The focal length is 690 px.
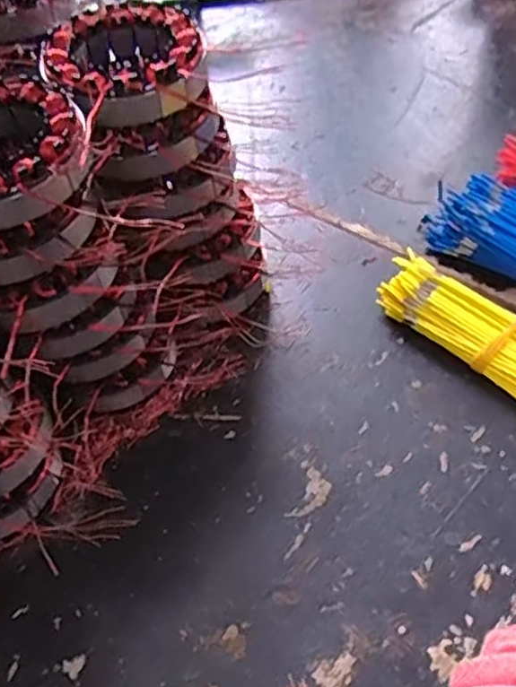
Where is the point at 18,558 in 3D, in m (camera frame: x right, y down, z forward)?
(-0.136, 0.122, 0.383)

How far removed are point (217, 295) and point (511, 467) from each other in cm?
21.4

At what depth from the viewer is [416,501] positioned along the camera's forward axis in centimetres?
38.9

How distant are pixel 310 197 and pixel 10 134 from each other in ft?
0.900

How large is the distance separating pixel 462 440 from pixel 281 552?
12.8cm

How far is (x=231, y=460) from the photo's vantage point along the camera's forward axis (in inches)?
16.51

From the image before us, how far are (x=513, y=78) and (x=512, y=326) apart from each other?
355 mm

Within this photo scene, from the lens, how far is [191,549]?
0.381 meters

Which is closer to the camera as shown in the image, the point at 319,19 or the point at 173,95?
the point at 173,95

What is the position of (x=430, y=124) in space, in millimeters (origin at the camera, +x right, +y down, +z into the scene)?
(156, -199, 646)

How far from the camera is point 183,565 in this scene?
14.76 inches

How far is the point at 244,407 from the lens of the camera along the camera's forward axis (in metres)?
0.443

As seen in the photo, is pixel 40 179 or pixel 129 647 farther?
pixel 129 647

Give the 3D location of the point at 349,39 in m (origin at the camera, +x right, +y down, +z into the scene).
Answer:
(0.097, -0.326, 0.761)

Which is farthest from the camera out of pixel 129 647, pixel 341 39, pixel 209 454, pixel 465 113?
pixel 341 39

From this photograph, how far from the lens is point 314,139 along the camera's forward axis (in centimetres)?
63.8

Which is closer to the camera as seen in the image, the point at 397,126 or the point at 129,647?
the point at 129,647

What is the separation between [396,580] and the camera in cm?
35.8

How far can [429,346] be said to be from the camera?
1.526 feet

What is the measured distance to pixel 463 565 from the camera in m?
0.361

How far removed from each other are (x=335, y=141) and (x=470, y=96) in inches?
5.73

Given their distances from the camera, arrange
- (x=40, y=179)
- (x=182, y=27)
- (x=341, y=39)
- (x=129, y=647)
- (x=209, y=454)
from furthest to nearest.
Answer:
(x=341, y=39) > (x=209, y=454) > (x=182, y=27) > (x=129, y=647) > (x=40, y=179)

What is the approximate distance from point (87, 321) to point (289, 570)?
0.175 metres
